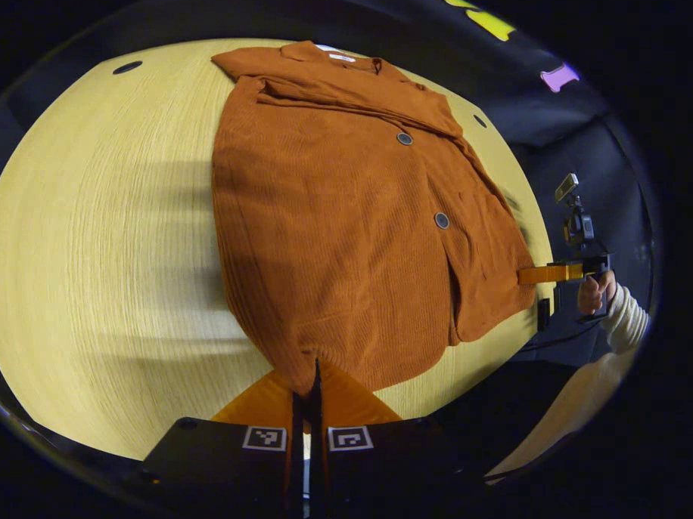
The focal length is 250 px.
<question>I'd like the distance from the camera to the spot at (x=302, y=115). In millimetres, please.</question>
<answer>228</answer>
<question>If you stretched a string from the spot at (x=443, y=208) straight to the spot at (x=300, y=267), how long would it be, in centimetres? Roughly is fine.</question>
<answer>21</answer>
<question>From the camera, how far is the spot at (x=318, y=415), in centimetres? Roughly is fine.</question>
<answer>8</answer>
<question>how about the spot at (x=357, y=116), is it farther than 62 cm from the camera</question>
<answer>No.</answer>
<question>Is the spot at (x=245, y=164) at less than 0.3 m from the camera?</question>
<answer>Yes.</answer>
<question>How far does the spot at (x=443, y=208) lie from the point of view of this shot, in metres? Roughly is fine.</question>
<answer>0.29</answer>
